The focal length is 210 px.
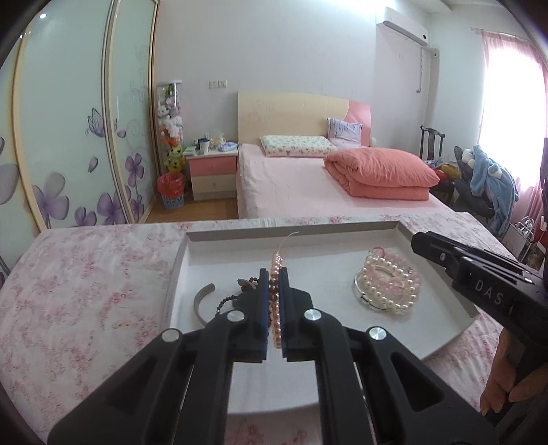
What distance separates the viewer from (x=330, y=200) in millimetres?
1108

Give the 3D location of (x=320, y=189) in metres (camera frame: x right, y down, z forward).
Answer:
(0.278, -0.199, 1.211)

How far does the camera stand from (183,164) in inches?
72.32

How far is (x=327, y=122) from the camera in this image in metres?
1.993

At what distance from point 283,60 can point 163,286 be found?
223.4cm

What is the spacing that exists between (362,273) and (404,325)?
0.277 ft

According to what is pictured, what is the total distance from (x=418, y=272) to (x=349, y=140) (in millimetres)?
2055

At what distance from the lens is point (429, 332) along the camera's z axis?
16.4 centimetres

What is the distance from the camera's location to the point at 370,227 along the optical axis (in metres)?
0.297

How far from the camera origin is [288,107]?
186.8cm

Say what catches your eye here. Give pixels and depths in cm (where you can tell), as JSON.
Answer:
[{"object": "pink bed", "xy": [291, 192], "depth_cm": 115.5}, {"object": "folded coral quilt", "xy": [380, 171], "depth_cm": 105.7}, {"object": "flower-printed sliding wardrobe", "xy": [69, 137]}, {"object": "pink pearl strand", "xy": [276, 267]}, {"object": "pink floral cloth", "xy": [86, 284]}, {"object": "silver cuff", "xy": [202, 301], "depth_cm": 20.3}]

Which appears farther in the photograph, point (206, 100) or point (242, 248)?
point (206, 100)

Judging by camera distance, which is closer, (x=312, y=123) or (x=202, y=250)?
(x=202, y=250)

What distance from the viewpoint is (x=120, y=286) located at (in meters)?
0.204

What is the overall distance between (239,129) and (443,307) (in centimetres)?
206.1

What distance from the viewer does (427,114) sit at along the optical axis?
2.106 metres

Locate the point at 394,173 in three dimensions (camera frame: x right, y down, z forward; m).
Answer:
(0.706, -0.289, 1.062)

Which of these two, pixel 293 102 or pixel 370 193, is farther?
pixel 293 102
